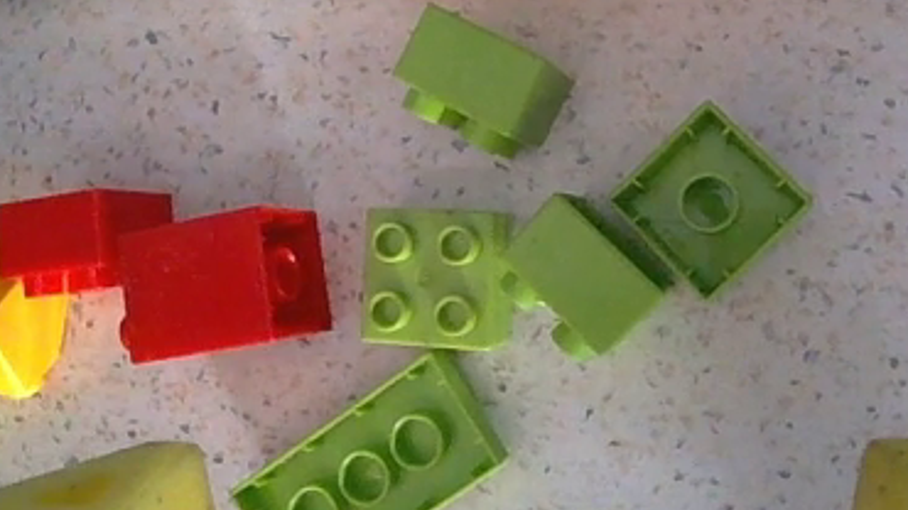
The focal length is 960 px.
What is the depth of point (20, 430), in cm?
26.7
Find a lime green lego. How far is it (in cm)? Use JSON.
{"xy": [411, 445], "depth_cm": 22.9}
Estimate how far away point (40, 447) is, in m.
0.265
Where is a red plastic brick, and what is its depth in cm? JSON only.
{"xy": [214, 283], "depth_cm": 22.3}
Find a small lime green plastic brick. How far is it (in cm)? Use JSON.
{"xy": [482, 87], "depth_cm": 21.3}
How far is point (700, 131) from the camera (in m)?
0.212
